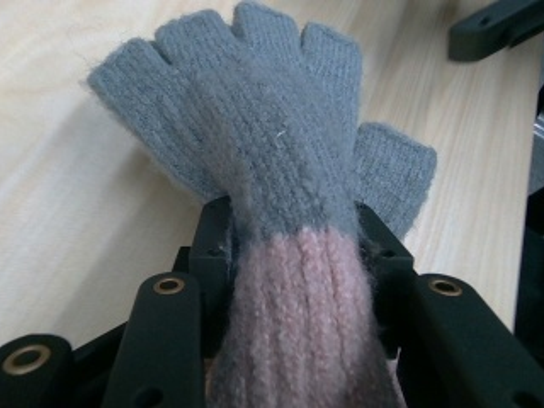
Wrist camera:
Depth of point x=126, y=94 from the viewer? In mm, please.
roughly 99 millimeters
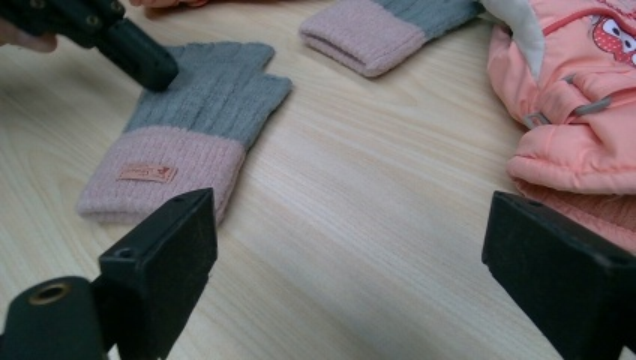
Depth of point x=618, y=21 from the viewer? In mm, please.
roughly 167 millimeters
